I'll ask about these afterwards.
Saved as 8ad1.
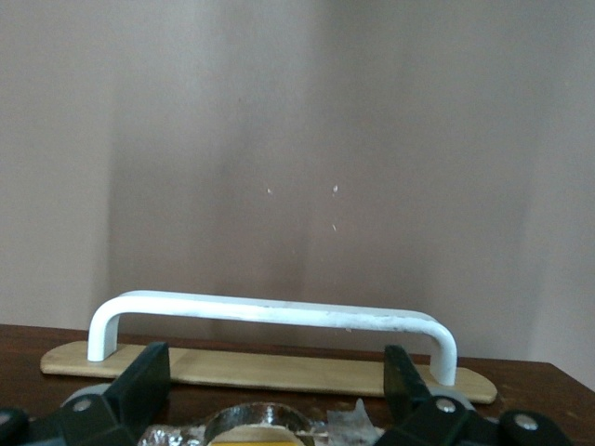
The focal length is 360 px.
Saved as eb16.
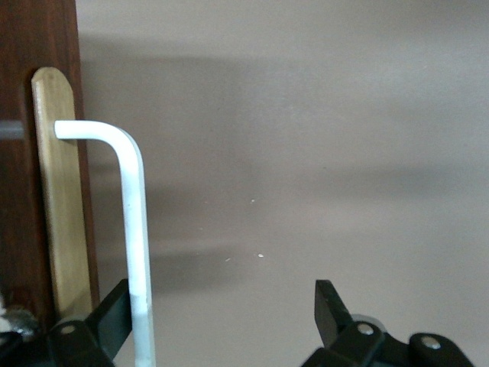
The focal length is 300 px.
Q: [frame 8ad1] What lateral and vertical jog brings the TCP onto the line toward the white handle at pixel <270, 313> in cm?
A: left: 0.5; up: 1.9
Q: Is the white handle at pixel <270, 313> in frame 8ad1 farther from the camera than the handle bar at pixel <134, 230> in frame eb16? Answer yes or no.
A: Yes.
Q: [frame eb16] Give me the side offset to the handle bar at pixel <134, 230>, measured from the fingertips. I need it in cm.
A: left: 3.7
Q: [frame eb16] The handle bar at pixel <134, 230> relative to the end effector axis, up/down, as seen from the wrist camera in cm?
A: up: 4.7
